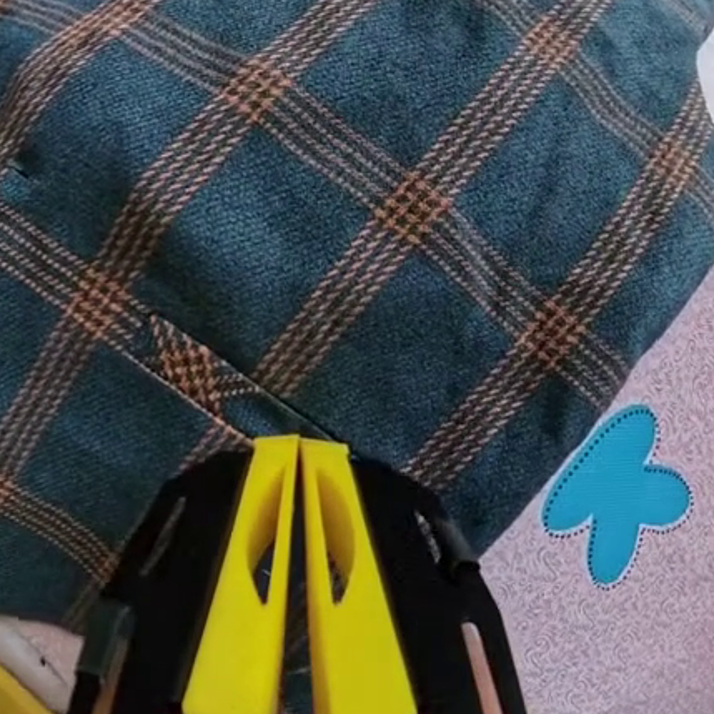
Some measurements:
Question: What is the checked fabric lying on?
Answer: It is lying on a pale pinkish cloth with a fine squiggly pattern.

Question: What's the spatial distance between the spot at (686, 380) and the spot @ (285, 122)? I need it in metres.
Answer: Around 0.208 m.

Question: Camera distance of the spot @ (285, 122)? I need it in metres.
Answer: Around 0.156 m.

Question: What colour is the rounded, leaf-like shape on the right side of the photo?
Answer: It is bright blue.

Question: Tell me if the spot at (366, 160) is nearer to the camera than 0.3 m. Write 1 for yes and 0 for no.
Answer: 1

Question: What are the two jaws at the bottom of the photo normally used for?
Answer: They are normally used for gripping and picking things up.

